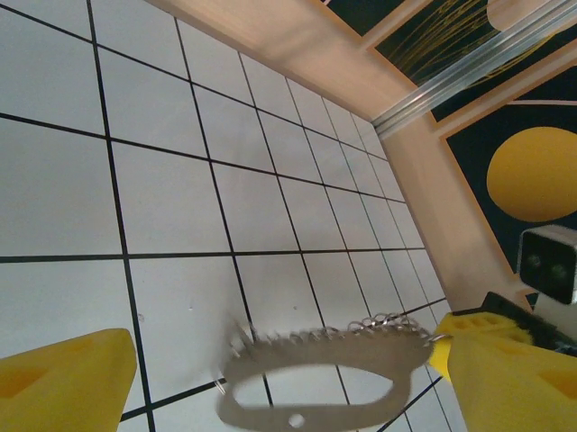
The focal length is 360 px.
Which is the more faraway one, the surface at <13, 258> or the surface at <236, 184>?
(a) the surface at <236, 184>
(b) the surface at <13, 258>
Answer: (a) the surface at <236, 184>
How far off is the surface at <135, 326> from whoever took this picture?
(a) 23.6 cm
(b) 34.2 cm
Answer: (a) 23.6 cm
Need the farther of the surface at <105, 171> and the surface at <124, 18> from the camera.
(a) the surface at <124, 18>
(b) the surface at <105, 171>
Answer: (a) the surface at <124, 18>
